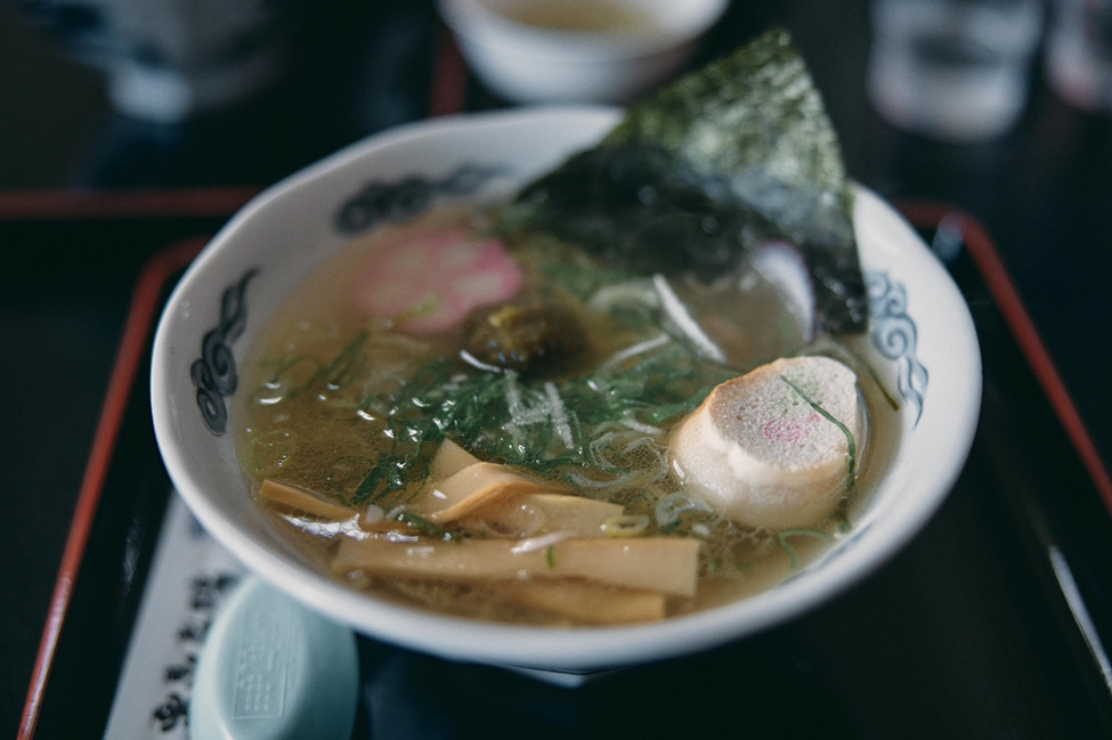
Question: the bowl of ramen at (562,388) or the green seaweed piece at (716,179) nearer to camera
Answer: bowl of ramen

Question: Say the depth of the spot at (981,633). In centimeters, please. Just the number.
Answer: 26.0

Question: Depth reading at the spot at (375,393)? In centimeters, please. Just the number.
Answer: 28.0

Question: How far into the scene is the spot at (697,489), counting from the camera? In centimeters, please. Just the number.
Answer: 25.0

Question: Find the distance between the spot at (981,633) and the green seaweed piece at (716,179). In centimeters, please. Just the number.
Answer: 14.5

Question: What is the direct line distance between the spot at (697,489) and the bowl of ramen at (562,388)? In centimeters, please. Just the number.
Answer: 4.8

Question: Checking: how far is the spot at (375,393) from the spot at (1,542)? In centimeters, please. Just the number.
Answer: 10.3

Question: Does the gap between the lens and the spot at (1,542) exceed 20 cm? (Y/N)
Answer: Y

